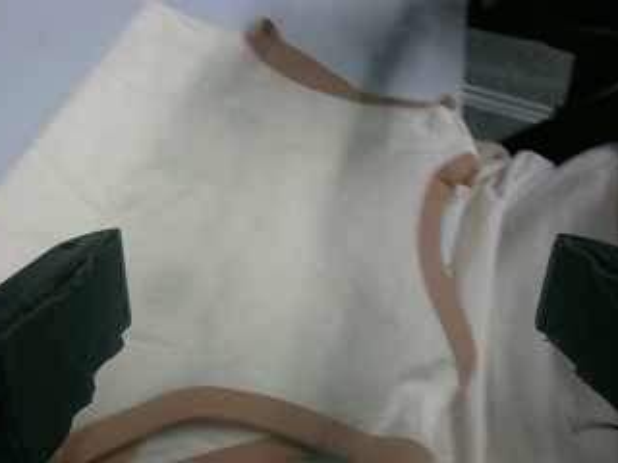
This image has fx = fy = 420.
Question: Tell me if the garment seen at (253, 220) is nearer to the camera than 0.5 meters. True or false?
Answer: True

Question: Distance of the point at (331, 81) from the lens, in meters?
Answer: 0.274 meters

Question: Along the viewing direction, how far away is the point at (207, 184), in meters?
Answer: 0.216 meters

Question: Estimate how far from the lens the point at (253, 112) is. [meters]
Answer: 0.250 meters

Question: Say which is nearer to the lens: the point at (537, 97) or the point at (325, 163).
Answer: The point at (325, 163)

